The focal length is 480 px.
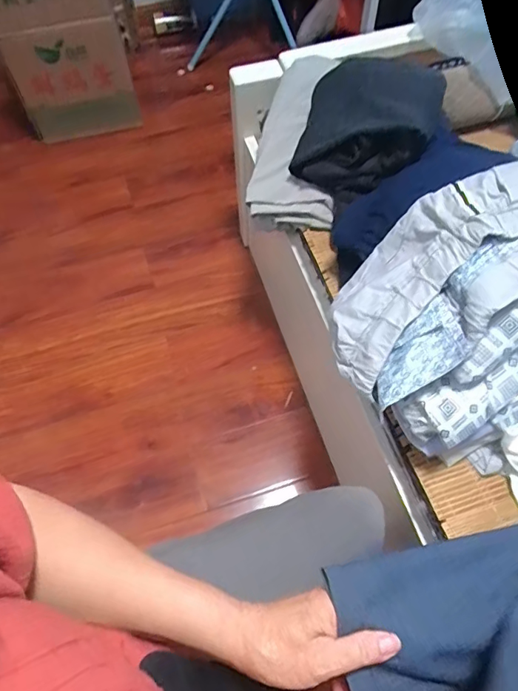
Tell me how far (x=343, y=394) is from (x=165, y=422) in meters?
0.41

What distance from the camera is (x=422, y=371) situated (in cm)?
53.9

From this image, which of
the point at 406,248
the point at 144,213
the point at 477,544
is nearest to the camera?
the point at 477,544

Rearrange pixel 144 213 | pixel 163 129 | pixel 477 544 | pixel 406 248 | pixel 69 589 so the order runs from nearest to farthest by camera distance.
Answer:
pixel 69 589, pixel 477 544, pixel 406 248, pixel 144 213, pixel 163 129

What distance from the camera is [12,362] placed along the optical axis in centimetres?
117.1

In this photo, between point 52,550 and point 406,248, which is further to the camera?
point 406,248

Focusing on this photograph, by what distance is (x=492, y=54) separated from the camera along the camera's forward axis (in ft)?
2.78

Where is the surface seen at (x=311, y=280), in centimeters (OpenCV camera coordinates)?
(9.2, -11.4, 85.0)

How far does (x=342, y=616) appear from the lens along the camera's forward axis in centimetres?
35.2

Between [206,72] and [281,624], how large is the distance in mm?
1689

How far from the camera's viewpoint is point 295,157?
2.590 ft

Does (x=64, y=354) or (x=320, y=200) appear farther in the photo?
(x=64, y=354)

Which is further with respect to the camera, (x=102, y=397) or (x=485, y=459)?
(x=102, y=397)

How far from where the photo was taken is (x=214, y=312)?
4.065 ft

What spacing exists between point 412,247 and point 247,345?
62.7cm

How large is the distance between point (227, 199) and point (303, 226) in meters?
0.65

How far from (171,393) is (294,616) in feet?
2.70

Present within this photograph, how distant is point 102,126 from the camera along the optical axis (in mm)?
1623

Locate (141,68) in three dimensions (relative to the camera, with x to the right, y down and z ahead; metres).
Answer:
(-0.403, -0.952, 1.663)

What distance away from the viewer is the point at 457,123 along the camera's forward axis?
873 millimetres

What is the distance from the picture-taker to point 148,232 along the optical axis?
1.36 meters

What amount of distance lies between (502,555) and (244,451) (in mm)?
661

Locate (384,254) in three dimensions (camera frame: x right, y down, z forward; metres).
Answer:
(0.165, -0.119, 0.636)
